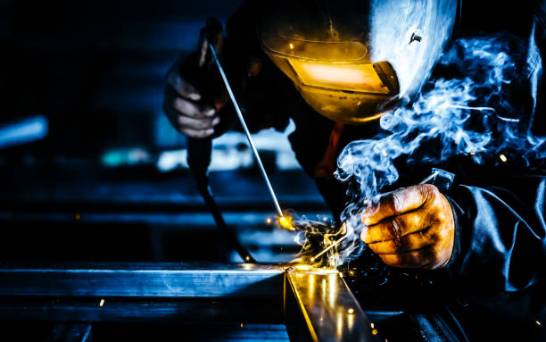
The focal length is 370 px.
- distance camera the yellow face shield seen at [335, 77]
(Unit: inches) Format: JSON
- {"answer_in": 18.5}
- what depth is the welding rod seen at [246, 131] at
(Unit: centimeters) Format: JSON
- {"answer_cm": 56.6}
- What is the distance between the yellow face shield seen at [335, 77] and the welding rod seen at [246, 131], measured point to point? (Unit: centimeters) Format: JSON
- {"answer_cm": 16.4}
